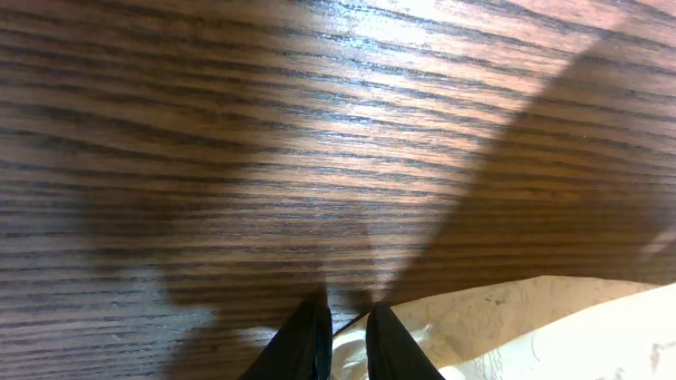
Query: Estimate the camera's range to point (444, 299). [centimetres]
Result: That's 10.4 centimetres.
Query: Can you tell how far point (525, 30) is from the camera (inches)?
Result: Looks like 3.0 inches.
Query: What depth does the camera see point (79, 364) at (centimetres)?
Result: The depth is 8.7 centimetres.
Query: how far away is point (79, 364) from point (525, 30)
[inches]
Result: Estimated: 5.0 inches.
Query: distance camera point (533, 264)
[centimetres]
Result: It's about 10.7 centimetres away.
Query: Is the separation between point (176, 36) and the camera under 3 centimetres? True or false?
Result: False.
